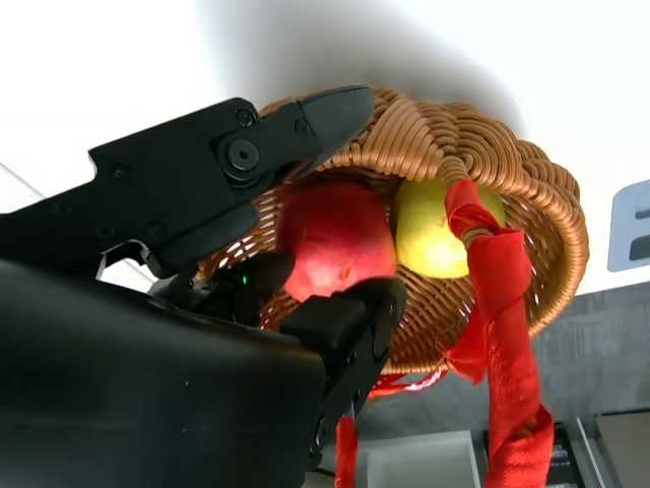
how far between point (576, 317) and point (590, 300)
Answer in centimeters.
Around 11.5 centimeters

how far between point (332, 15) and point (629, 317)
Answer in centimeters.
Around 178.2 centimeters

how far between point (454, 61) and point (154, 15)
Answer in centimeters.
Around 16.1 centimeters

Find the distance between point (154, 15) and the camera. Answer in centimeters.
Around 20.4 centimeters

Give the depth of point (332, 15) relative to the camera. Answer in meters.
Around 0.204 meters

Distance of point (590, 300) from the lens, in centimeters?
Around 143.0 centimeters

